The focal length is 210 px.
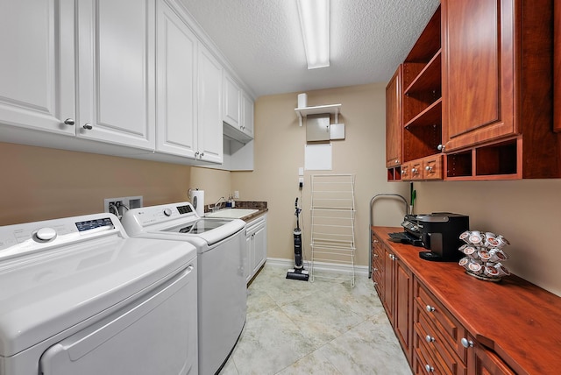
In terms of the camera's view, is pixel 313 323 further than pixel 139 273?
Yes

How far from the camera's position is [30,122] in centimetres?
83

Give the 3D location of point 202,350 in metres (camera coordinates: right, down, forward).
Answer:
(-0.45, 0.94, 1.21)

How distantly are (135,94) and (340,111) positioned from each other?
249cm

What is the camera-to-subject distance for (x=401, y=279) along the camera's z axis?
1.56 metres

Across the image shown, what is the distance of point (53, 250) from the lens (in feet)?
3.16

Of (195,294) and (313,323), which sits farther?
(313,323)

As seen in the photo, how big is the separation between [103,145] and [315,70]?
2.26m

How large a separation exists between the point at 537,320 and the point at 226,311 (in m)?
1.54

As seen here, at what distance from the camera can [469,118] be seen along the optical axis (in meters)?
1.06

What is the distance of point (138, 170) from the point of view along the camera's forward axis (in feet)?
5.74

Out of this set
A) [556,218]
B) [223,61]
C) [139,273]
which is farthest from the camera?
[223,61]

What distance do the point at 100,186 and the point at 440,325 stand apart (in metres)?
2.18

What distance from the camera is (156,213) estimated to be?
63.4 inches

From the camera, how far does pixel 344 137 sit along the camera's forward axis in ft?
9.71

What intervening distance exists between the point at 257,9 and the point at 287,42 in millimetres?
450

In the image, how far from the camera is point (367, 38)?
1975mm

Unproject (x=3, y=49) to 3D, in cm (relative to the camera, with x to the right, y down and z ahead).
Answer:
(-100, -50, 76)

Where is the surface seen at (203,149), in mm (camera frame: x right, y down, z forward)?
(-724, -360, 1983)

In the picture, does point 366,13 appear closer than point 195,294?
No

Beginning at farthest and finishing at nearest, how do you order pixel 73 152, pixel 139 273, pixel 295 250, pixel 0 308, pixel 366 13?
pixel 295 250 > pixel 366 13 > pixel 73 152 > pixel 139 273 > pixel 0 308

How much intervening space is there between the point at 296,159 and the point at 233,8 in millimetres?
1890

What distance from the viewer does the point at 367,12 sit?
1674mm
